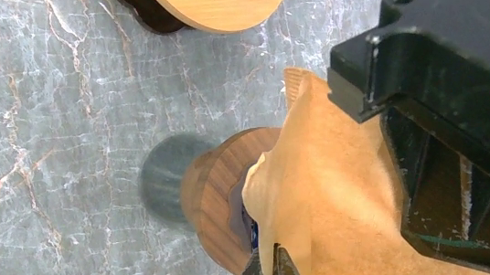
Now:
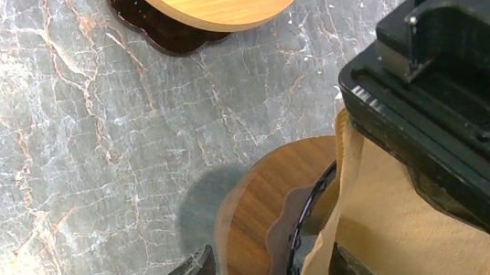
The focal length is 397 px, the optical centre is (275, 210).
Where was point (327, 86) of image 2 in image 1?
[276, 79]
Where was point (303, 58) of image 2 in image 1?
[260, 53]
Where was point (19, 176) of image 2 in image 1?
[7, 115]
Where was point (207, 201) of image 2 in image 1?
[167, 160]
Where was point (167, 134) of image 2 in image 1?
[140, 99]
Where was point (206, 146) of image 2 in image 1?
[171, 114]
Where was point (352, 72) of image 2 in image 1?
moved
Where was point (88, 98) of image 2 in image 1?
[76, 56]
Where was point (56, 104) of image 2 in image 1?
[47, 57]
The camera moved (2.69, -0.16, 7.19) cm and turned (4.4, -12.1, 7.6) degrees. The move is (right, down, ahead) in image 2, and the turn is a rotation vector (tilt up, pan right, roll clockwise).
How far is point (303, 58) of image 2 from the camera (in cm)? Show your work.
Match in image 1: (260, 53)
Lens distortion: small
Corrected for the turn = (260, 53) rotated by (-4.4, 12.1, -7.6) degrees = (325, 84)
Parallax in y = 84 - 58 = 26 px
Pixels from centre = 84 - 210 = -126 px
Depth = (focal length · move down - pixels from centre · move ahead) / parallax = (397 · (-0.16) - (-126) · 7.19) / 26 = (-63.52 - (-905.94)) / 26 = 842.42 / 26 = 32.4 cm
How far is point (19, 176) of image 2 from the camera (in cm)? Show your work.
Match in image 1: (7, 115)
Lens distortion: small
Corrected for the turn = (7, 115) rotated by (-4.4, 12.1, -7.6) degrees = (111, 182)
Parallax in x = 111 - 19 = 92 px
Pixels from centre = 111 - 275 = -164 px
Depth = (focal length · move right - pixels from centre · move ahead) / parallax = (397 · 2.69 - (-164) · 7.19) / 92 = (1067.93 - (-1179.16)) / 92 = 2247.09 / 92 = 24.4 cm
